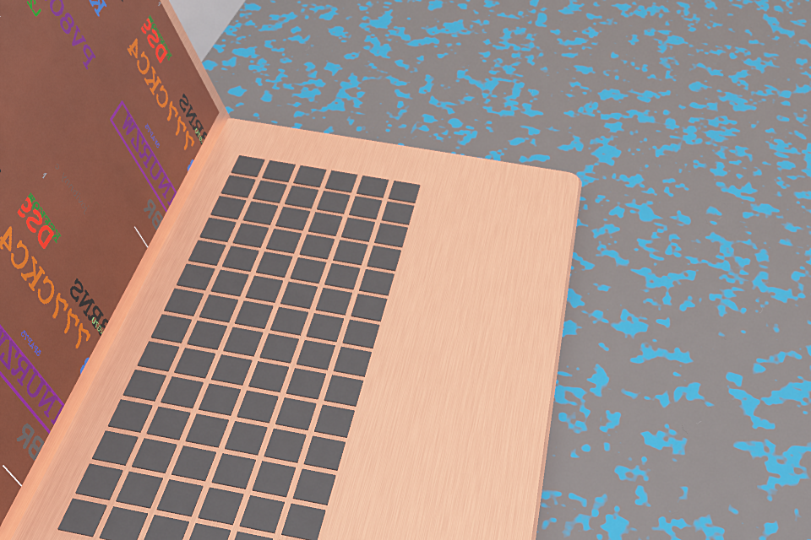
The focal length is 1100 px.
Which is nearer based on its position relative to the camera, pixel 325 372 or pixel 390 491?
pixel 390 491

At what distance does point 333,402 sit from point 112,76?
20.9 centimetres

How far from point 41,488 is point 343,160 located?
0.878ft

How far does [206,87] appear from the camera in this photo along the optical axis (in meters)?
0.667

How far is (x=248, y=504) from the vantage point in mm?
491

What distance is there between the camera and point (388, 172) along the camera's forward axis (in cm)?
65.8

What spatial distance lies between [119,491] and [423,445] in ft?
0.460

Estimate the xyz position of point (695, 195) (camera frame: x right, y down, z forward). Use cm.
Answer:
(17.8, -4.6, 67.4)

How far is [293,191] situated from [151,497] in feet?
0.706

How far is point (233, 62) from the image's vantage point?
0.751 m

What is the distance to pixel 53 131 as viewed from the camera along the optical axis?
52.8 cm

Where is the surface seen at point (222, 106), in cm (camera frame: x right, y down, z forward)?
(-11.3, -10.1, 68.2)

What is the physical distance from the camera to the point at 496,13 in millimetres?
809

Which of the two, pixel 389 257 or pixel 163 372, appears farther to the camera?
pixel 389 257

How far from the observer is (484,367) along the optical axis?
1.819 ft

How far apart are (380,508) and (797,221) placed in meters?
0.328

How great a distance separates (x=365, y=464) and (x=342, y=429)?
0.073 ft

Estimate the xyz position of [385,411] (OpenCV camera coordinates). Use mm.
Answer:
(-10, 68, 532)

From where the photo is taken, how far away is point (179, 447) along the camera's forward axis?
512 mm

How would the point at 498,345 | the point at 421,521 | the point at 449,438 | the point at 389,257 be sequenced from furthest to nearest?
the point at 389,257 → the point at 498,345 → the point at 449,438 → the point at 421,521

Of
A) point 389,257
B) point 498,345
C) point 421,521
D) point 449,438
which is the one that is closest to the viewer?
point 421,521

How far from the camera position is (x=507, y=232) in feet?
2.051
